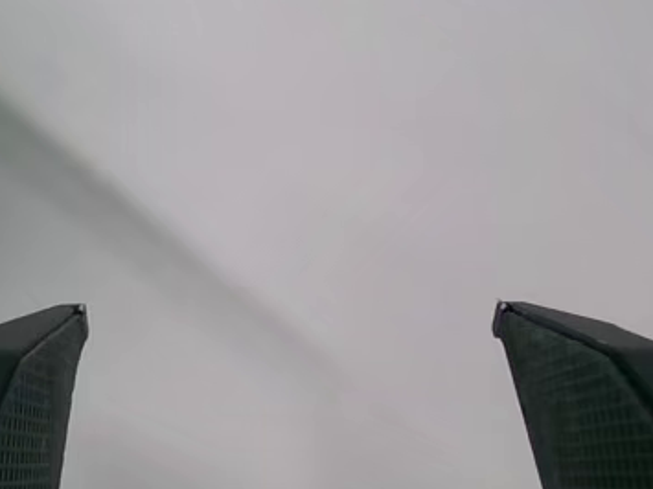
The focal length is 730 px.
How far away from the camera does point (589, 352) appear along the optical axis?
0.275 feet

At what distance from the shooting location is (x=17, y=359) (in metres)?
0.07

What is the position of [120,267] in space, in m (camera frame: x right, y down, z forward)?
(-0.060, 0.007, 0.207)

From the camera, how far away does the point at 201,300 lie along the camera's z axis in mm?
210

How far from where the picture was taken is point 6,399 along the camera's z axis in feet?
0.22

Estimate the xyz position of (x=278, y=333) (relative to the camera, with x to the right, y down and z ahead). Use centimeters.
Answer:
(-1.4, 2.5, 20.7)

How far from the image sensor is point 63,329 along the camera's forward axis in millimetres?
89

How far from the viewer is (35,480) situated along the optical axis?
0.245 ft

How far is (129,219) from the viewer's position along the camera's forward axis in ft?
0.71

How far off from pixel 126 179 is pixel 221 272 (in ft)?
0.14

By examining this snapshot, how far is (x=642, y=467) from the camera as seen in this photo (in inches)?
2.90

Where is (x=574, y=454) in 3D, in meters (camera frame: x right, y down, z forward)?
(0.028, 0.024, 0.086)

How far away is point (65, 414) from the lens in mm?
89
